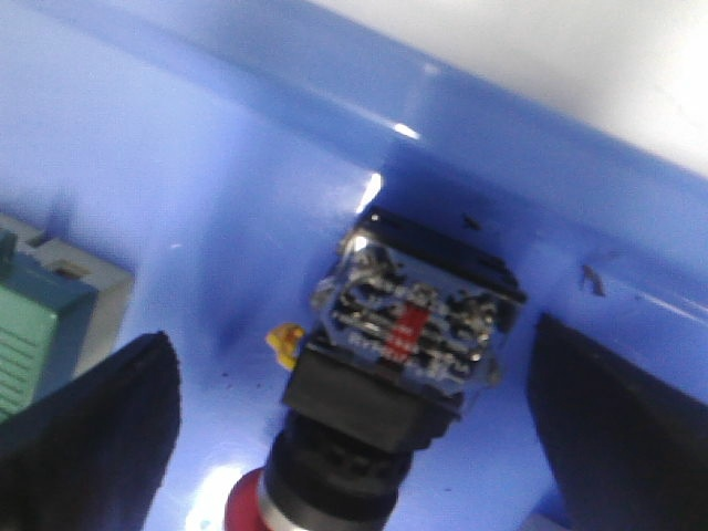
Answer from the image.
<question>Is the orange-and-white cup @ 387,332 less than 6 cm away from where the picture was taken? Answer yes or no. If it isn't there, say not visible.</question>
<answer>not visible</answer>
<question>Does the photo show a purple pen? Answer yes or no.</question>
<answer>No.</answer>
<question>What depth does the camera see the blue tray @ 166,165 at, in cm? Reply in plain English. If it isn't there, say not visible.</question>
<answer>The blue tray @ 166,165 sits 13.1 cm from the camera.</answer>
